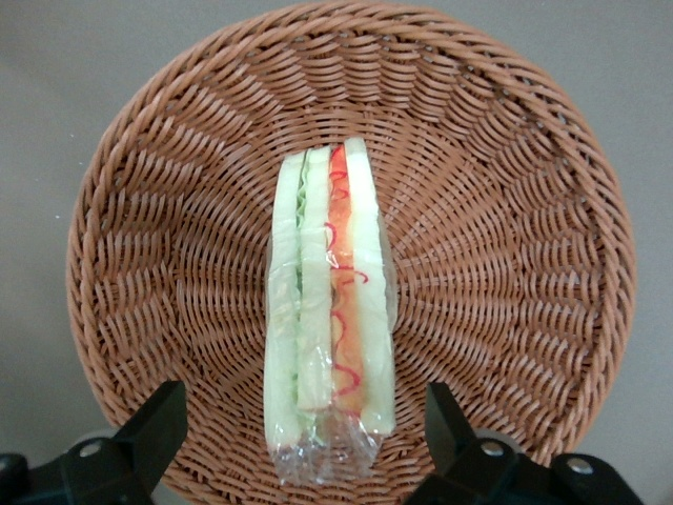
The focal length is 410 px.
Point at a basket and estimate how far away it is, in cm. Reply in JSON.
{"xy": [505, 210], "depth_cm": 24.2}
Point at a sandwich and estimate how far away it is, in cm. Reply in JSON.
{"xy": [327, 316], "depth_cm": 15.8}
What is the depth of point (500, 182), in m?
0.239
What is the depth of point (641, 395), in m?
0.277
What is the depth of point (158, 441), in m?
0.126
